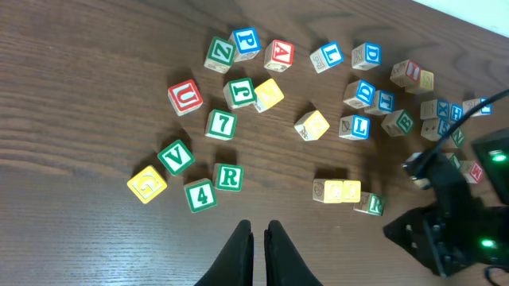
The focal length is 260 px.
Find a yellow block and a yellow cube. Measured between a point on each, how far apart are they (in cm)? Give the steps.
Yellow block: at (316, 125), depth: about 34.8 cm
Yellow cube: at (269, 94), depth: about 32.7 cm
Gap in the image plane: about 7.5 cm
Depth gap = 34.8 - 32.7 = 2.1 cm
Total distance = sqrt(gap in the image plane^2 + depth gap^2) = sqrt(7.5^2 + 2.1^2) = 7.8 cm
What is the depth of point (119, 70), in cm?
29.9
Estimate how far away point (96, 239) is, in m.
0.28
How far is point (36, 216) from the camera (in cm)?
26.5
